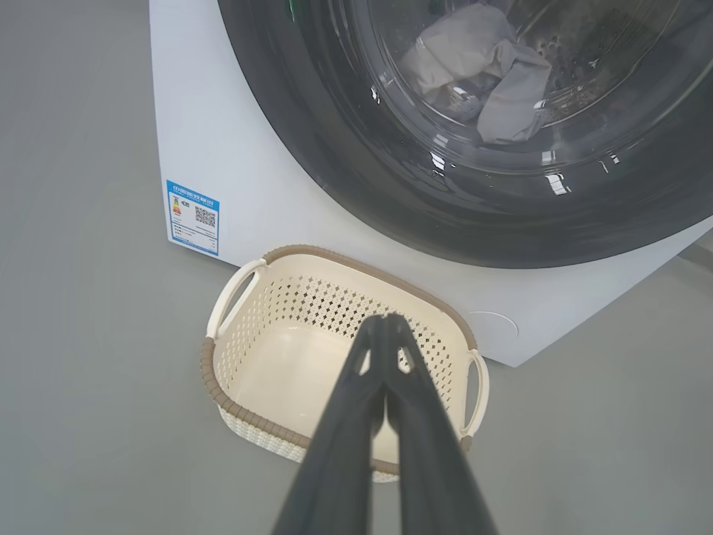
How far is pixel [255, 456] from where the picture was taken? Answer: 16.0 inches
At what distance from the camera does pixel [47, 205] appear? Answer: 20.4 inches
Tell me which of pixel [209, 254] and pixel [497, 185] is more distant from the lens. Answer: Pixel [209, 254]
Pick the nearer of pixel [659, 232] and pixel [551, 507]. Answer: Pixel [659, 232]
